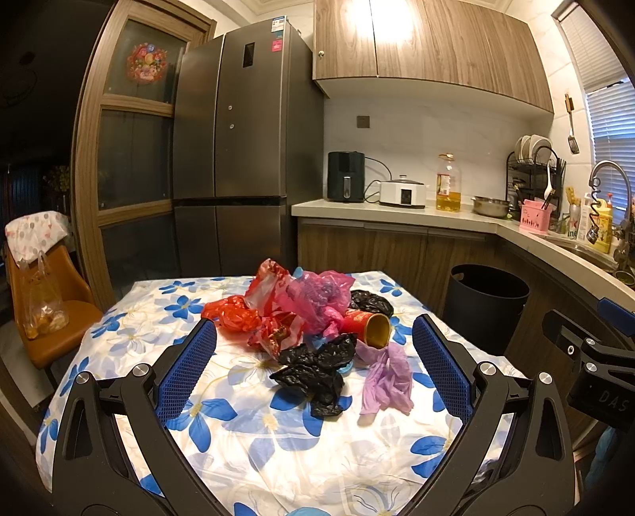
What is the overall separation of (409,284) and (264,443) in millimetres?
1013

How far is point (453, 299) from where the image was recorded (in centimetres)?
47.7

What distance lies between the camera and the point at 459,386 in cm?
6.2

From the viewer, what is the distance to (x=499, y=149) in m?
1.174

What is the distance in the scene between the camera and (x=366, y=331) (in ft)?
1.146

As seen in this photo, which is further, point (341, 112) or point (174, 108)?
point (341, 112)

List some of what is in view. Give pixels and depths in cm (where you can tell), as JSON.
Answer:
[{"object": "crumpled black bag", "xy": [317, 368], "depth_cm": 26.7}, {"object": "fridge", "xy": [234, 138], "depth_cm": 98.7}, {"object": "pink bag", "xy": [317, 297], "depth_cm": 35.1}, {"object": "orange chair", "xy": [81, 316]}, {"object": "purple glove", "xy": [387, 377], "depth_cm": 28.2}, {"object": "red paper cup", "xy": [367, 328], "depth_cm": 34.9}]

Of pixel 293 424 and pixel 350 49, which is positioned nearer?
pixel 293 424

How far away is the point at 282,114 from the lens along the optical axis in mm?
913

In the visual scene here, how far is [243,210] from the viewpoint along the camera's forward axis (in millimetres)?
1073

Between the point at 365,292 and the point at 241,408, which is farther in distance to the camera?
the point at 365,292

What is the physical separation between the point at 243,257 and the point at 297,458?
1.030 meters

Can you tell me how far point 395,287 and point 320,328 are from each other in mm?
368

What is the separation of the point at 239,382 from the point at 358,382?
165mm

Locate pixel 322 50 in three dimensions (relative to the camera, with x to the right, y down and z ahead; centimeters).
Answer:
(4.6, -117.4, 104.1)

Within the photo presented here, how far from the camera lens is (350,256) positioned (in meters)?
1.125

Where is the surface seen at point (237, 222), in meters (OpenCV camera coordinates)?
(-0.364, -0.144, 1.097)

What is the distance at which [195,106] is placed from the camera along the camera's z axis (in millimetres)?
1001
